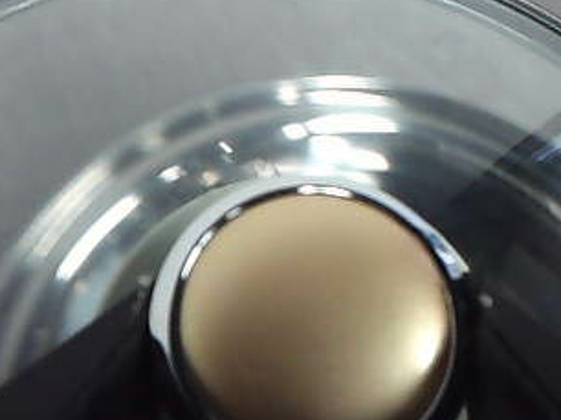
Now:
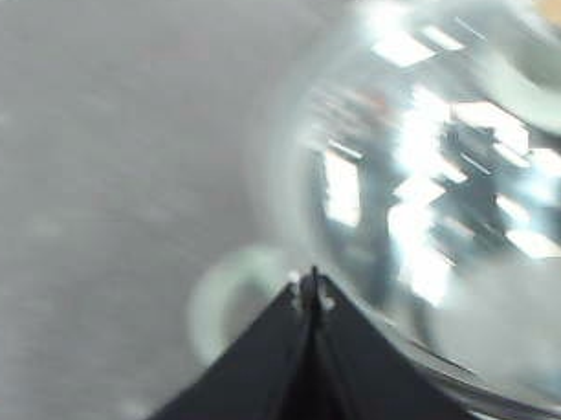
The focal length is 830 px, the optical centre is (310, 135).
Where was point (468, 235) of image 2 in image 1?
hidden
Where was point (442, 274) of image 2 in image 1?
hidden
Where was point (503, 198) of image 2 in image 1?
hidden
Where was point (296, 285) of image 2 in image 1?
on the gripper
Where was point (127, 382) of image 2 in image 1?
out of view
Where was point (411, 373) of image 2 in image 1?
on the gripper
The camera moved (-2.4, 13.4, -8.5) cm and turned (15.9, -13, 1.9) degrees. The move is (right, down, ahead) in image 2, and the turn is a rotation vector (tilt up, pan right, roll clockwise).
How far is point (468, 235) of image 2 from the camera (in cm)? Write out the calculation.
Match in image 1: hidden, so can't triangulate
Depth by eye: about 42.6 cm
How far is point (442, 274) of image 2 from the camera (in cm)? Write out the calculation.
Match in image 1: hidden, so can't triangulate
Depth by eye: about 42.2 cm
